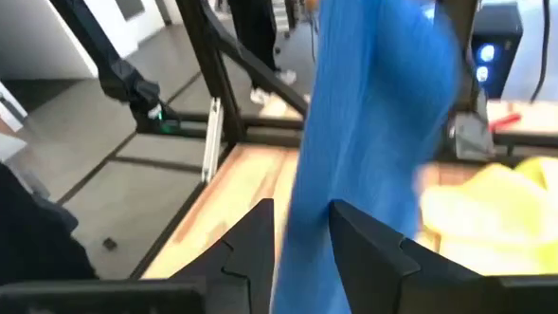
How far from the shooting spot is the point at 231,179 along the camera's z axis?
559mm

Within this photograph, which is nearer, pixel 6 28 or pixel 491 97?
pixel 491 97

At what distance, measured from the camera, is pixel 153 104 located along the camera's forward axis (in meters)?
0.702

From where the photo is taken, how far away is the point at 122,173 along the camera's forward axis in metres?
2.086

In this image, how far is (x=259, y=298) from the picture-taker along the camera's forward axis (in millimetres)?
67

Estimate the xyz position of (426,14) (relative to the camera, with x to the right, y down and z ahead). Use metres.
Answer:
(0.043, -0.042, 0.090)

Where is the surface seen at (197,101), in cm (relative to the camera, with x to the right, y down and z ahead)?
(-71.4, -48.9, 270.5)

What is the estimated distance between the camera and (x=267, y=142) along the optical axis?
0.612 metres

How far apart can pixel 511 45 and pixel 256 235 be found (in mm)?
1999

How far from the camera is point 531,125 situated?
0.500 meters

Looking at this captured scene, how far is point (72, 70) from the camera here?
3.646m

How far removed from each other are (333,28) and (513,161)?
1.596 ft

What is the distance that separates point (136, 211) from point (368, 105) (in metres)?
1.900

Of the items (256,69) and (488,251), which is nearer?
(488,251)

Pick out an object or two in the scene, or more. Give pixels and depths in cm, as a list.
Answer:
- hanging towel (357,103): 9.4 cm

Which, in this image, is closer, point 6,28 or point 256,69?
point 256,69

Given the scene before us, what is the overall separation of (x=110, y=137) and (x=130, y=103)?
2.098m

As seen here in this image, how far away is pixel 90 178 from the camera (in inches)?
83.06
